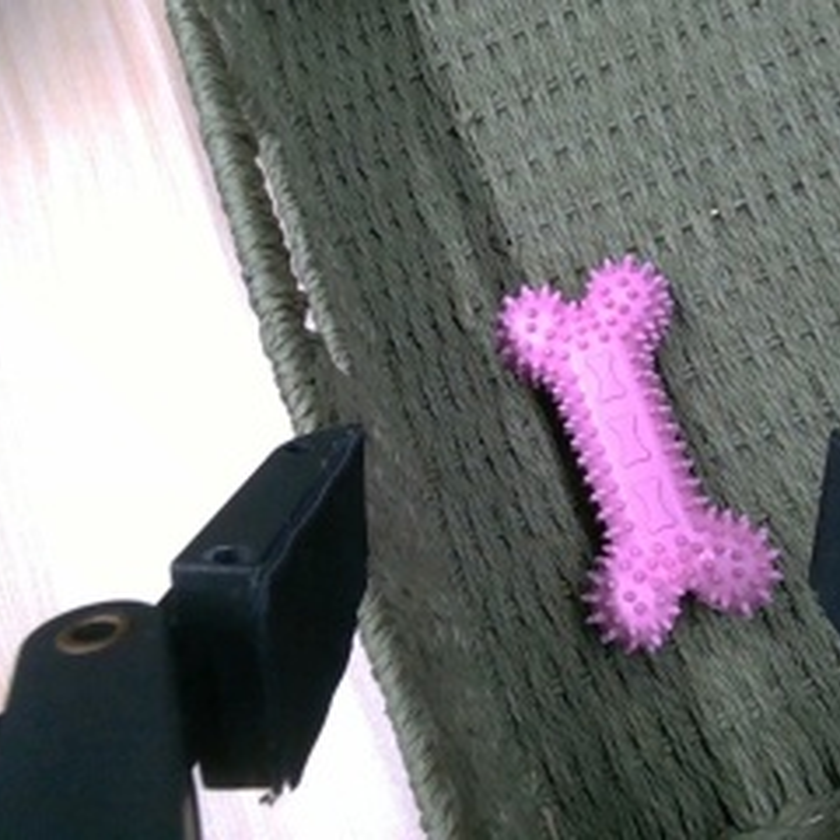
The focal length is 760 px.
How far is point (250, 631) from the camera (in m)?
0.068
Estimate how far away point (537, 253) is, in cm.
27.2
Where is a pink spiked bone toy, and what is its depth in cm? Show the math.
Location: (684, 547)
Edges: (585, 294), (685, 589)
Size in pixels = √((685 − 585)² + (589 − 294)²) = 311 px
Physical size ≈ 9.3 cm
Distance from the camera = focal length × physical size ÷ size in pixels = 760 × 9.3 ÷ 311 = 22.7 cm
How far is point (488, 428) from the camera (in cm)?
25.9
